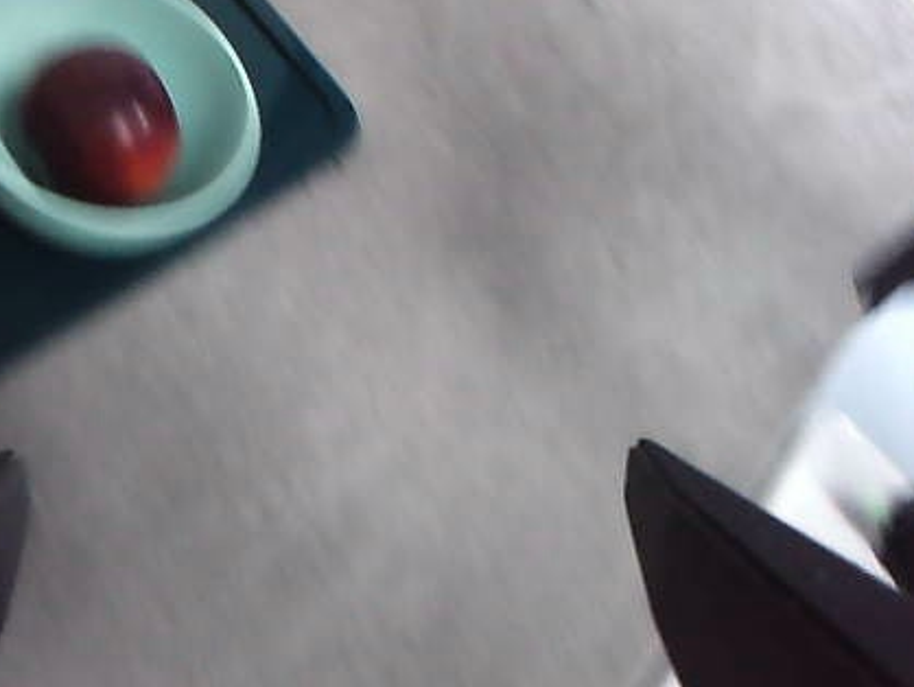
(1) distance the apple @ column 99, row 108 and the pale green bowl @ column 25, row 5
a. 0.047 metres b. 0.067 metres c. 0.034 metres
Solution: b. 0.067 metres
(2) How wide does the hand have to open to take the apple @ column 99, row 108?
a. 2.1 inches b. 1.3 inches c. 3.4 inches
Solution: a. 2.1 inches
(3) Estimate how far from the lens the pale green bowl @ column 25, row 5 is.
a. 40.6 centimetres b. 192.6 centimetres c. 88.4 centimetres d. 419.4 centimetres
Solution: a. 40.6 centimetres
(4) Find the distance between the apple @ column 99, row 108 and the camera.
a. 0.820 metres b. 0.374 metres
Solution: b. 0.374 metres
